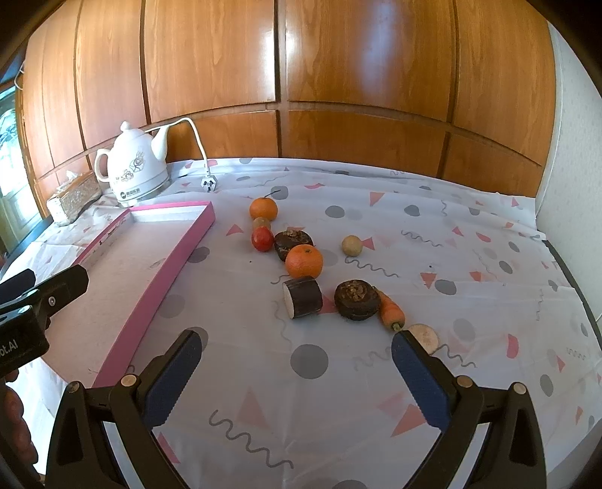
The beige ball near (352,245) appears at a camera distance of 0.27 meters.
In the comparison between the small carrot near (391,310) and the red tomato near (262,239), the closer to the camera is the small carrot.
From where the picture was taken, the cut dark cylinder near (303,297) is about 0.19 meters away.
